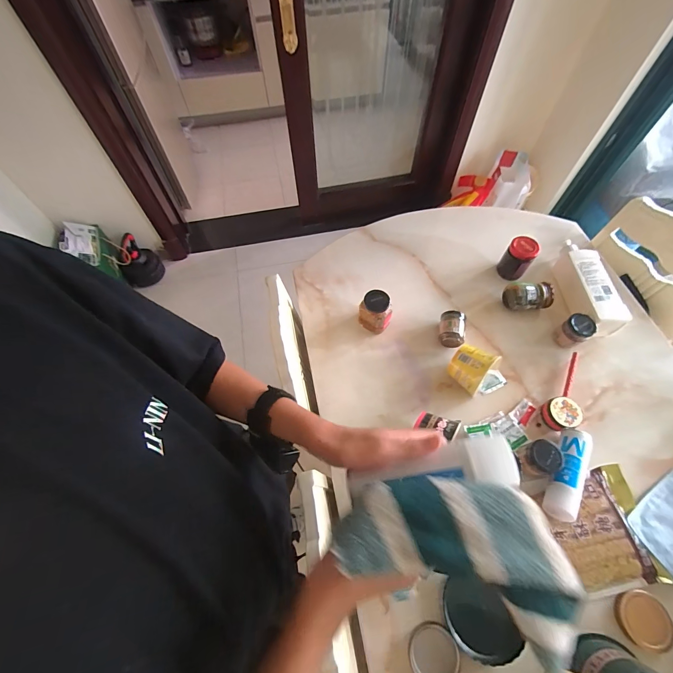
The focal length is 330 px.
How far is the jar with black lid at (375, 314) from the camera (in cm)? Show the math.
Edge pixels: (375, 289), (375, 334)
Actual size ≈ 10.4 cm
Apparent size = 334 - 289 = 45 px
Distance = focal length * actual size / apparent size = 330 * 10.4 / 45 = 76.3 cm
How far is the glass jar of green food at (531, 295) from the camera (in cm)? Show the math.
Edge pixels: (501, 297), (554, 296)
Actual size ≈ 12.9 cm
Apparent size = sqrt((554 - 501)^2 + (297 - 296)^2) = 53 px
Distance = focal length * actual size / apparent size = 330 * 12.9 / 53 = 80.3 cm
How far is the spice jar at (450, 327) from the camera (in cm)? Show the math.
Edge pixels: (452, 310), (452, 348)
Actual size ≈ 8.9 cm
Apparent size = 348 - 310 = 38 px
Distance = focal length * actual size / apparent size = 330 * 8.9 / 38 = 77.3 cm
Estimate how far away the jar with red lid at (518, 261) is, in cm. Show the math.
Edge pixels: (531, 237), (503, 279)
Actual size ≈ 12.9 cm
Apparent size = sqrt((531 - 503)^2 + (279 - 237)^2) = 50 px
Distance = focal length * actual size / apparent size = 330 * 12.9 / 50 = 85.1 cm
